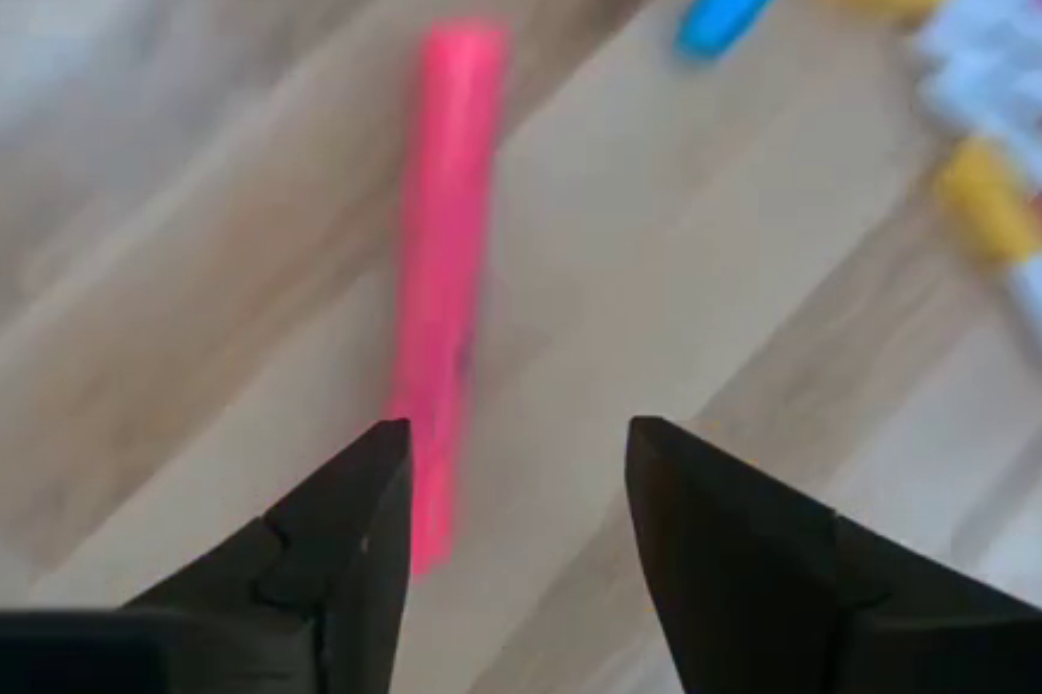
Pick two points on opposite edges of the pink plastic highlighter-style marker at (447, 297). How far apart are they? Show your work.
Physical size ≈ 1.7 cm
Endpoints: (400, 292), (476, 301)
Apparent size = sqrt((476 - 400)^2 + (301 - 292)^2) = 77 px
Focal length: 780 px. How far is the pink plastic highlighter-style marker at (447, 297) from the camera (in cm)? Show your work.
Distance from the camera = focal length * physical size / apparent size = 780 * 1.7 / 77 = 17.2 cm
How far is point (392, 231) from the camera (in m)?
0.178
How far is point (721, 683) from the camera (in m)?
0.079
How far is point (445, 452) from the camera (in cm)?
17.3
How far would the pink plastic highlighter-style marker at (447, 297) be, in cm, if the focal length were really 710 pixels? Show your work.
Distance from the camera = focal length * physical size / apparent size = 710 * 1.7 / 77 = 15.7 cm
